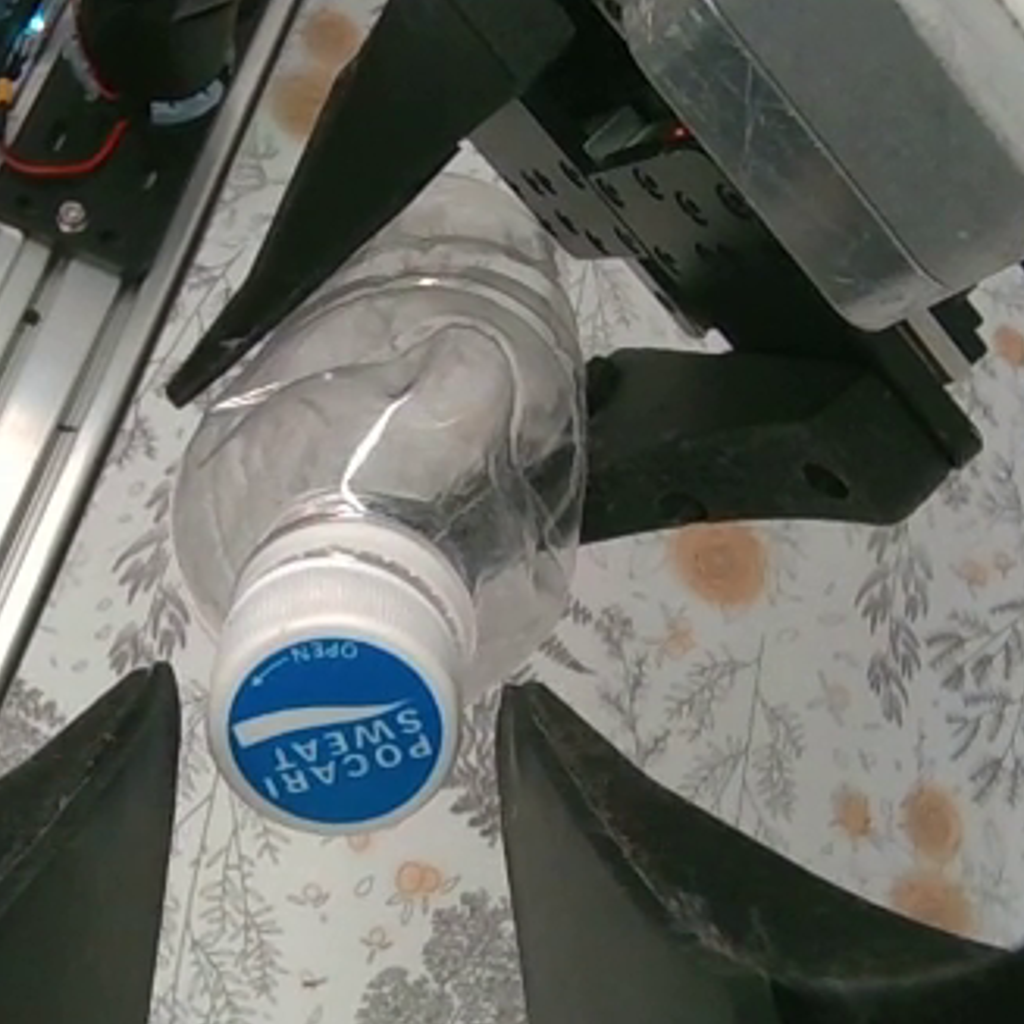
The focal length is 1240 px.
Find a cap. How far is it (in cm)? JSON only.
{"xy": [349, 634], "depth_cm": 13.5}
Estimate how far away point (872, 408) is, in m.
0.17
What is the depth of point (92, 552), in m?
0.47
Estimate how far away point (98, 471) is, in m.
0.48
